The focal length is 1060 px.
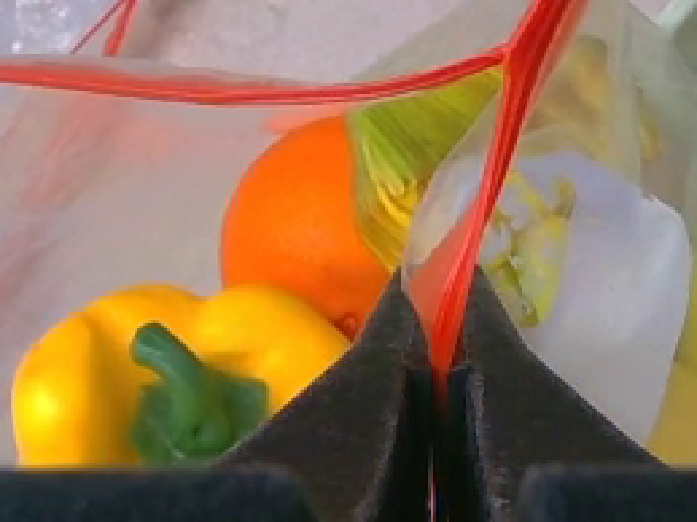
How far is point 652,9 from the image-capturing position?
0.30 metres

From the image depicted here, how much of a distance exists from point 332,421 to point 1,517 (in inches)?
2.24

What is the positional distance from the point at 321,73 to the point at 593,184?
23.4 cm

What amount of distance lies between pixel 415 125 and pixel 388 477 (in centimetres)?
10.3

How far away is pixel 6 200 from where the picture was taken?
18.45 inches

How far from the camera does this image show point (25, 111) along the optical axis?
456 mm

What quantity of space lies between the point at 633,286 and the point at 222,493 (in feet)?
0.41

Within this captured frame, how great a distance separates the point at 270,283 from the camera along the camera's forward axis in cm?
22.0

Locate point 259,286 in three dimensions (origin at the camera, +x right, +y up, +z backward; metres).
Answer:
(-0.017, -0.005, -0.216)

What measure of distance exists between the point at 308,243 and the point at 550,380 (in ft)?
0.39

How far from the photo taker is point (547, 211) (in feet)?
0.49

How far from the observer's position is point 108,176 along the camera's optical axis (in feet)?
1.47

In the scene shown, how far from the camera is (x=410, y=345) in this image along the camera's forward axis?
11.1 centimetres

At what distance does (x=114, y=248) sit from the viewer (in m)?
0.45

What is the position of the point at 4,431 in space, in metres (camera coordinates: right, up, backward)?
(-0.155, -0.076, -0.502)

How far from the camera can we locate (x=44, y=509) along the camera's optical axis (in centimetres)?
3.6

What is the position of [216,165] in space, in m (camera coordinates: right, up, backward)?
(-0.050, 0.037, -0.411)
